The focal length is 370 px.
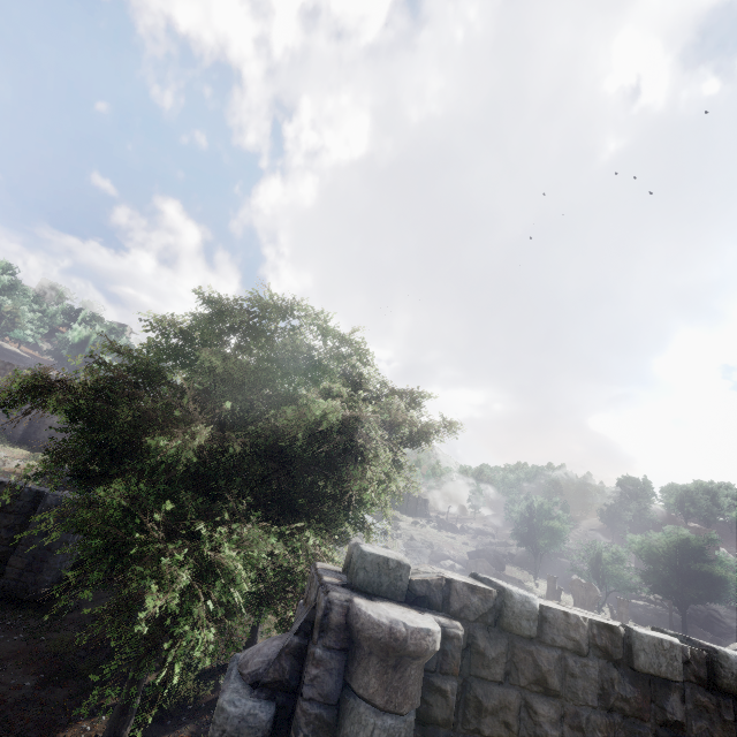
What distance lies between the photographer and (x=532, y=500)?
6141 centimetres

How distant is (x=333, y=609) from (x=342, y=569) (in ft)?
3.37

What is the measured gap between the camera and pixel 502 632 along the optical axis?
3.59 metres

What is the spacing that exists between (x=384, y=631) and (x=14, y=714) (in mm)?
10783

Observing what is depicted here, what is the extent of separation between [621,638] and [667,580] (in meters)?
57.8

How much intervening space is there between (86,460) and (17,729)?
632 centimetres

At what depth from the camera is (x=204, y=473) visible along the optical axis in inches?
302

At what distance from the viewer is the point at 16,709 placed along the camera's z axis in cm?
810

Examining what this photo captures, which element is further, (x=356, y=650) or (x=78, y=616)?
(x=78, y=616)

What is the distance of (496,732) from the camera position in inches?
131

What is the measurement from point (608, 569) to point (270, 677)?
2339 inches

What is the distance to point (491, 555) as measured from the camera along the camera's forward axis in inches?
2175

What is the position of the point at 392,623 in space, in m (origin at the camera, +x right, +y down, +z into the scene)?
(0.18, 1.98, 2.85)

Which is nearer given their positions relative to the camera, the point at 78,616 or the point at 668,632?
the point at 668,632

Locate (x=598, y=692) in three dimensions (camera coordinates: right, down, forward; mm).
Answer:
(2243, 3165, 3598)

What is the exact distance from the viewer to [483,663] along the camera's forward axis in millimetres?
3473

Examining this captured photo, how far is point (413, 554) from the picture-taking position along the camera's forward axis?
58438mm

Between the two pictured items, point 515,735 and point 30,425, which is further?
point 30,425

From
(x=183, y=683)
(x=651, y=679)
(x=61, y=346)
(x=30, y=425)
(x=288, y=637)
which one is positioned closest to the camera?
(x=288, y=637)

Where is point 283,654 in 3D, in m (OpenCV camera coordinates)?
(-0.73, 2.46, 3.16)

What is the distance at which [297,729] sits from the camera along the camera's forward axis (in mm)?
2805

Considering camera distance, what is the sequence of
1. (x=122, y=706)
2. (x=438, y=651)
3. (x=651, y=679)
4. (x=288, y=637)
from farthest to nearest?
(x=122, y=706), (x=651, y=679), (x=288, y=637), (x=438, y=651)

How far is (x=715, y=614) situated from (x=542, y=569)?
23.8 metres
